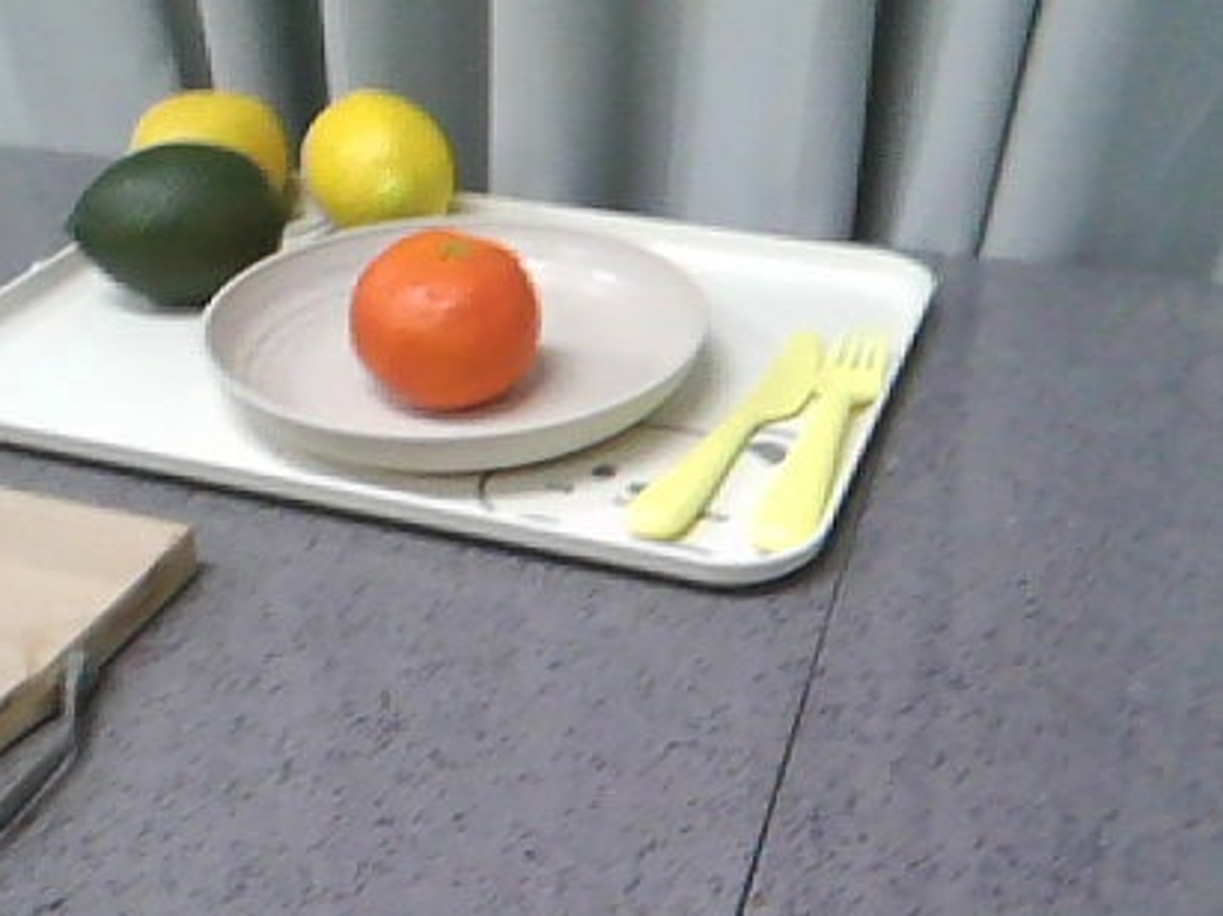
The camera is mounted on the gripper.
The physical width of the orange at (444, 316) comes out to 0.071 m.
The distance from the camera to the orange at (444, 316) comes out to 0.528 m.
